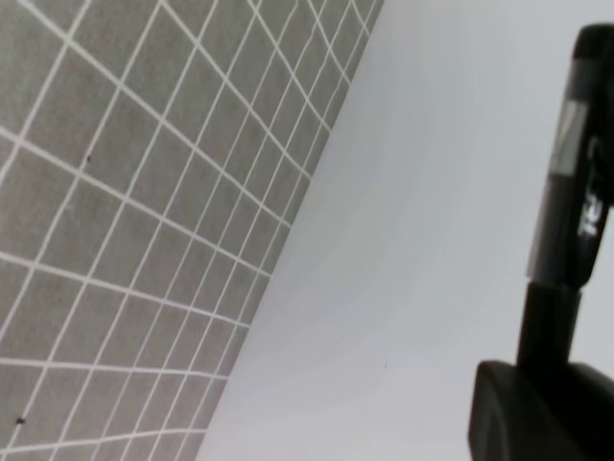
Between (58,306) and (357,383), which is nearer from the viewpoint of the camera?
(58,306)

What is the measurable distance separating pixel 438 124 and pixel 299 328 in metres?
0.217

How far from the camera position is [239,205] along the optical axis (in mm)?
457

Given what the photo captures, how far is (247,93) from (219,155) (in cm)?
4.6

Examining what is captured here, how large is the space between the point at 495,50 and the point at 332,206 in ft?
0.639

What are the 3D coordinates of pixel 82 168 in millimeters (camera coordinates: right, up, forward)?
(-107, 40, 295)

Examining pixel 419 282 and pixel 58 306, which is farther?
pixel 419 282

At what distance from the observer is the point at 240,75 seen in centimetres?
38.7

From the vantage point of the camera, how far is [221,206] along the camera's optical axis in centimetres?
43.3

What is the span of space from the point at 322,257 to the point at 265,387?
12.6cm

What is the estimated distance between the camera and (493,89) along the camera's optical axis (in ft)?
1.640

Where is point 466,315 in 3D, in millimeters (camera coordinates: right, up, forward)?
(134, -54, 463)

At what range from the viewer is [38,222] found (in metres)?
0.284

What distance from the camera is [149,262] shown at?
14.98 inches

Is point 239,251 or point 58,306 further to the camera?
point 239,251

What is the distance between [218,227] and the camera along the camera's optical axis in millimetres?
442

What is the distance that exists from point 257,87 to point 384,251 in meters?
0.179

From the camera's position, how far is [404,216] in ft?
1.651

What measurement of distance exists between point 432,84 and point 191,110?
0.857 ft

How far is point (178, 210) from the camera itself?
1.269 feet

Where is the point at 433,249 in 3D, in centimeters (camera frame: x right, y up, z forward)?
(11.4, -0.2, 48.6)
